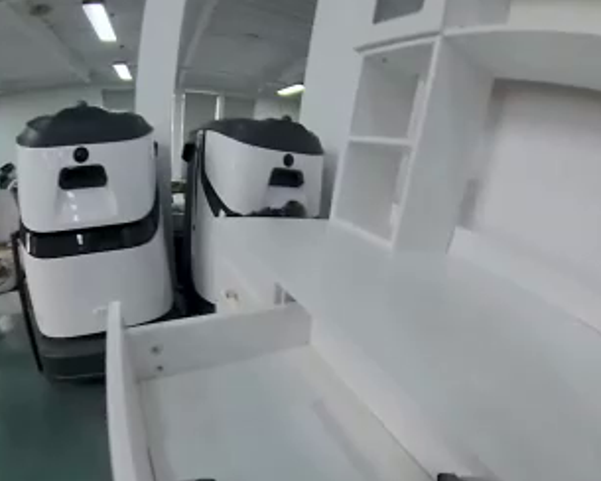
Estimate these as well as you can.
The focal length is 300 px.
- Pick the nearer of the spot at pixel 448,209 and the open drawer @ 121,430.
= open drawer @ 121,430
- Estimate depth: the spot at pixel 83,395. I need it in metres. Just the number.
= 0.950
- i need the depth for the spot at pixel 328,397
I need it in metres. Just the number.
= 0.376
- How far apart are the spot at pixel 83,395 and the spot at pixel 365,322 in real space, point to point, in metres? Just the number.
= 1.229
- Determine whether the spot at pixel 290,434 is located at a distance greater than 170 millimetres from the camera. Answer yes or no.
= Yes.
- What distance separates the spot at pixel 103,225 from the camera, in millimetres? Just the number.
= 1031
